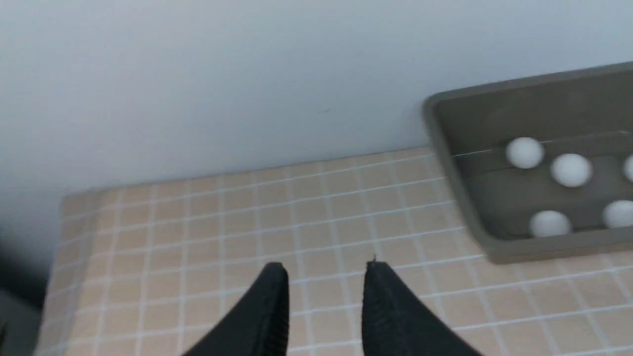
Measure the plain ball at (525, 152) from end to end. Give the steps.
True size ≈ 3.9 cm
Edges: (525, 137), (525, 168)
Size in pixels = 168 - 137 = 31 px
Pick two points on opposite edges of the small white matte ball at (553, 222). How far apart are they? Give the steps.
True size ≈ 4.0 cm
Edges: (530, 225), (569, 221)
Size in pixels = √((569 - 530)² + (225 - 221)²) = 39 px
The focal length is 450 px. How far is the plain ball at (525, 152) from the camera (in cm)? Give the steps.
Depth = focal length × true size / size in pixels = 450 × 3.9 / 31 = 56.6 cm
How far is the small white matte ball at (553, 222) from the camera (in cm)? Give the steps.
Depth = focal length × true size / size in pixels = 450 × 4.0 / 39 = 46.2 cm
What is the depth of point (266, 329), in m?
0.083
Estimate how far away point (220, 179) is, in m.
0.623
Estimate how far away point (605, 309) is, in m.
0.453
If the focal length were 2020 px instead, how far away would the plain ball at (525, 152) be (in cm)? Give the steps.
Depth = focal length × true size / size in pixels = 2020 × 3.9 / 31 = 254.1 cm
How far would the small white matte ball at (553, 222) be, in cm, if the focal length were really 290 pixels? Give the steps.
Depth = focal length × true size / size in pixels = 290 × 4.0 / 39 = 29.7 cm
